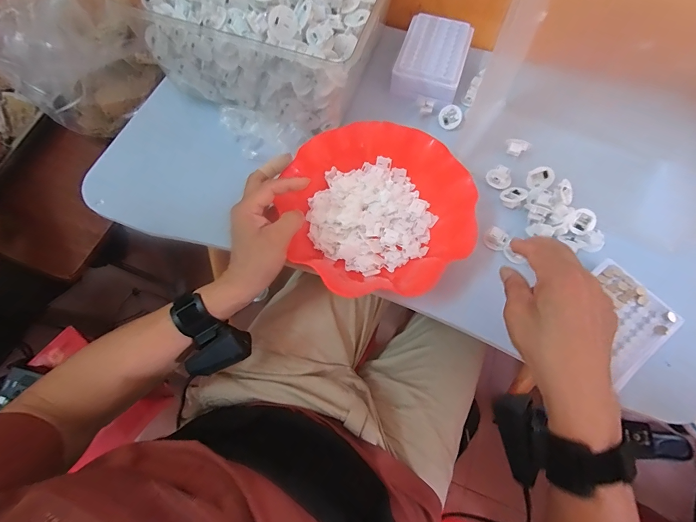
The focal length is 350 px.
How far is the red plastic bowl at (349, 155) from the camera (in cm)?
41.4
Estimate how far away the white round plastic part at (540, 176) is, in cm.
45.5
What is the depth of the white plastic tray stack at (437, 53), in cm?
52.8
